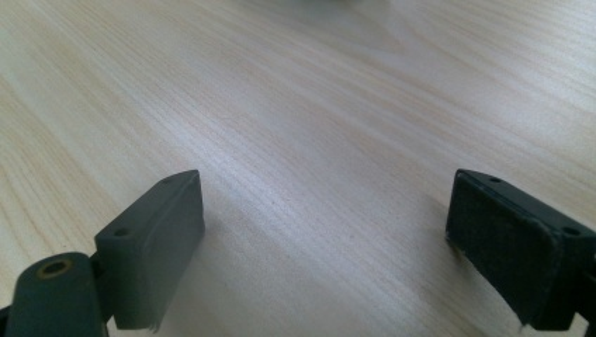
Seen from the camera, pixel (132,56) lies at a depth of 141 mm.
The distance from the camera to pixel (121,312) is 61 mm.
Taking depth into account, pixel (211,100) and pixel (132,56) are 48 mm apart.
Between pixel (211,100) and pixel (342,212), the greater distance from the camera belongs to pixel (211,100).
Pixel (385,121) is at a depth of 122 mm.
